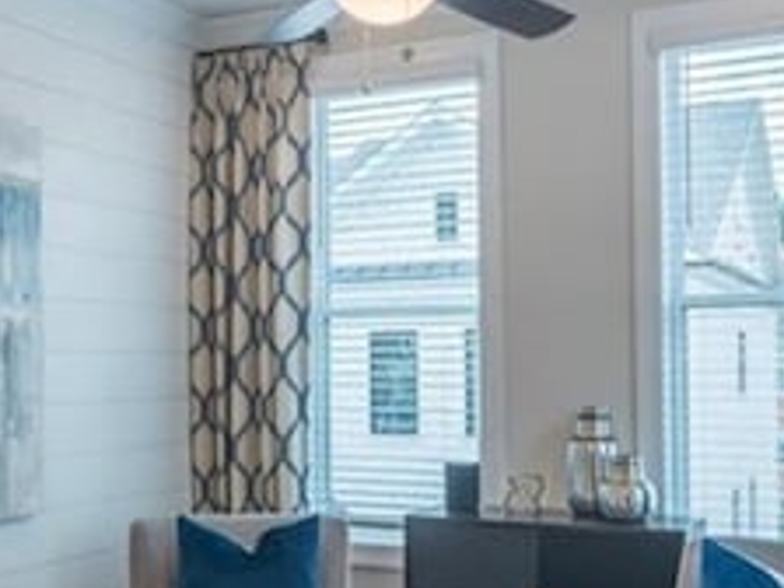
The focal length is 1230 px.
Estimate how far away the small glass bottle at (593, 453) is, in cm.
406.2
